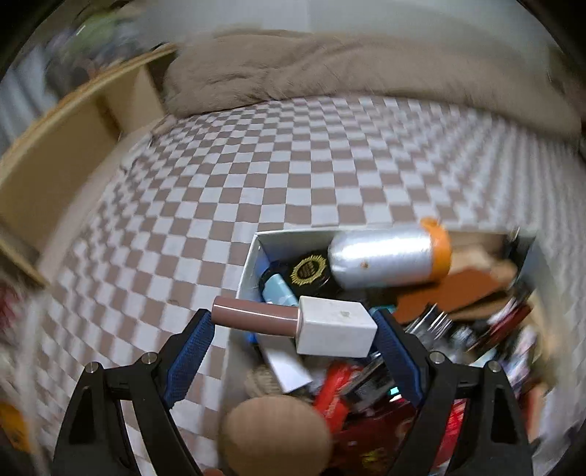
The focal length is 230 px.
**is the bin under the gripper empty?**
no, it's full of stuff

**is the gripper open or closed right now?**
it's closed around an object.

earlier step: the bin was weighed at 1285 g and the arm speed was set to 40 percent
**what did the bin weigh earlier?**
1285 g

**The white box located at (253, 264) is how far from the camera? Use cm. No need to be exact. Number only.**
16

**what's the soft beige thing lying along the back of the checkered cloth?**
looks like a pillow or cushion

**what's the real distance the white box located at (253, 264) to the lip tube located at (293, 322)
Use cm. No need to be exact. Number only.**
7

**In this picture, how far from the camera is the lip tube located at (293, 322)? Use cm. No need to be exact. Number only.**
11

